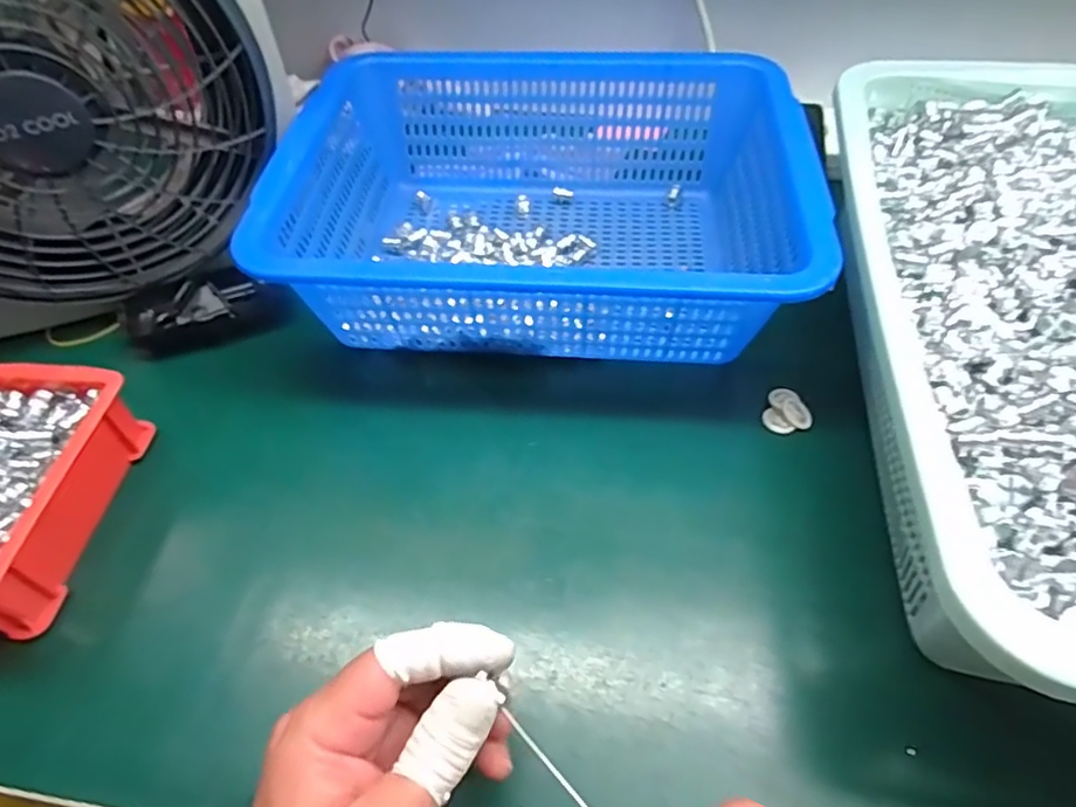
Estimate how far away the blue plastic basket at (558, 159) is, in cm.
46.8
